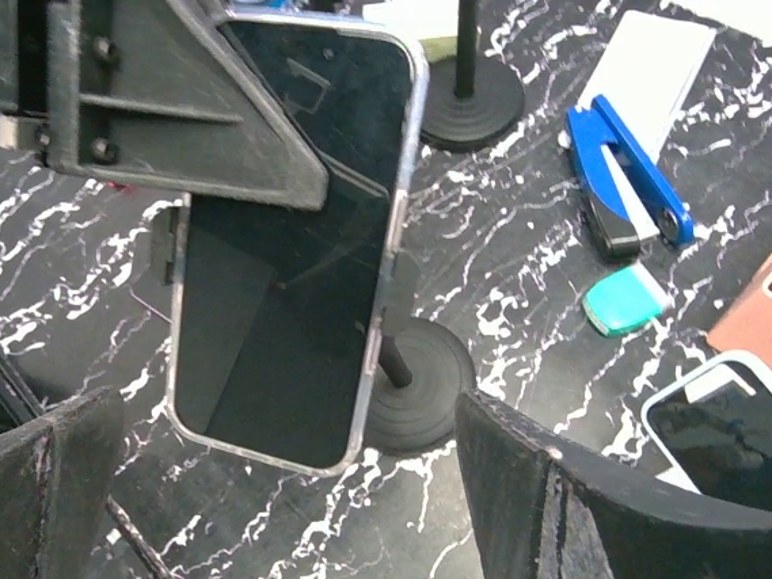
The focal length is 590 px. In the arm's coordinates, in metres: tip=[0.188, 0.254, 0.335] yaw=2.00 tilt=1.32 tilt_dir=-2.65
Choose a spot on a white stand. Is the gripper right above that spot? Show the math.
White stand: at (752, 442)
Where the gripper would land: (329, 455)
Gap right in the picture ≈ 0.209 m
Gap up in the picture ≈ 0.032 m
Picture right, in the arm's axes = (cos(yaw), sin(yaw)) = (cos(2.00), sin(2.00)) = (-0.416, 0.909)
Picture up, in the arm's axes = (-sin(yaw), cos(yaw)) = (-0.909, -0.416)
Move = gap right × picture right + gap up × picture up = 0.209 × (-0.416, 0.909) + 0.032 × (-0.909, -0.416) = (-0.116, 0.177) m
New position = tip + move = (0.188, 0.254) + (-0.116, 0.177) = (0.072, 0.431) m
Length of the move = √((-0.116)² + 0.177²) = 0.212 m
Lined up (within 0.02 m)? 0.212 ≥ 0.02, so no
